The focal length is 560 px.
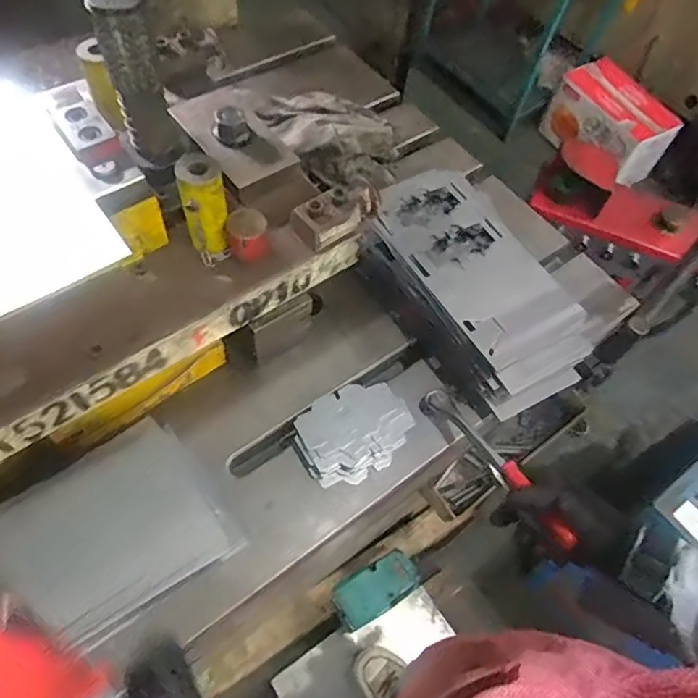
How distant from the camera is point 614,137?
242.2 cm

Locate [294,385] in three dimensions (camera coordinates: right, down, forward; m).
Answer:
(-0.066, 0.044, 0.676)

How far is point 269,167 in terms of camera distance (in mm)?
615

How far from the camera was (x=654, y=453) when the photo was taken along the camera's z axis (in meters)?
1.820

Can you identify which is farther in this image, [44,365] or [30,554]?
[44,365]

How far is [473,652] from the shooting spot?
609 mm

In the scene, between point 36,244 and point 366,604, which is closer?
point 36,244

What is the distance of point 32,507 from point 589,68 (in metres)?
2.650

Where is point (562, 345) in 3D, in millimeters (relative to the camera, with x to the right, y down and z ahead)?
(247, -4, 648)

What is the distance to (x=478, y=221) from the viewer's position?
2.267 ft

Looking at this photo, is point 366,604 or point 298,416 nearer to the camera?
point 298,416

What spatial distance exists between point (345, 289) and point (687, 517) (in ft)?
3.605

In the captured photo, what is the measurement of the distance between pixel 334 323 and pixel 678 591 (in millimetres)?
444

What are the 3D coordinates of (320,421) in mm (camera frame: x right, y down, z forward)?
(-31, 78, 602)

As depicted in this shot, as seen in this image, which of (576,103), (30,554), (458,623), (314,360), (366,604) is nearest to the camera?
(30,554)

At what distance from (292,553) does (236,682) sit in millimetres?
783

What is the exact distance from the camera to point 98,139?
504 mm

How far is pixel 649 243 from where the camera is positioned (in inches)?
46.34

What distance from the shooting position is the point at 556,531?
508 millimetres

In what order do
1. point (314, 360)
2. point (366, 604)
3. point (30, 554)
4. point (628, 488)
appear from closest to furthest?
point (30, 554), point (314, 360), point (366, 604), point (628, 488)

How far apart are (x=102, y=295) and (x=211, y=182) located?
0.154 metres

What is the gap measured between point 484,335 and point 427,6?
2288 millimetres

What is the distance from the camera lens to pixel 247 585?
54.6cm
